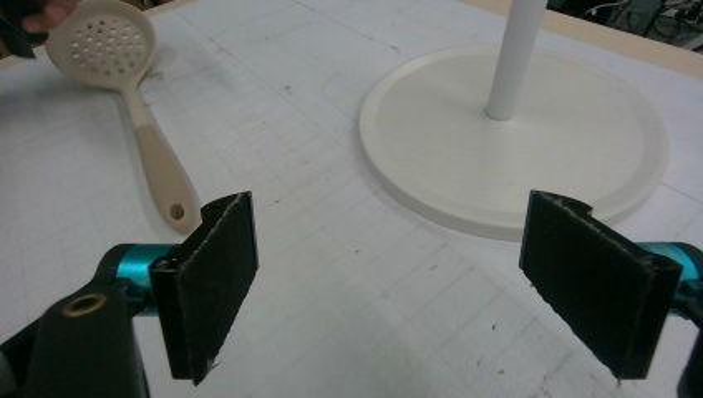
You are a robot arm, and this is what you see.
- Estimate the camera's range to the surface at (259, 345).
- around 18.0 cm
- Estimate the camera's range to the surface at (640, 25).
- around 146.2 cm
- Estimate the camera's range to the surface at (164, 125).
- around 31.7 cm
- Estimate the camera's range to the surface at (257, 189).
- around 25.2 cm
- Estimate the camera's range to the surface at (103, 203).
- around 26.0 cm
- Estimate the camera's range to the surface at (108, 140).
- around 31.1 cm
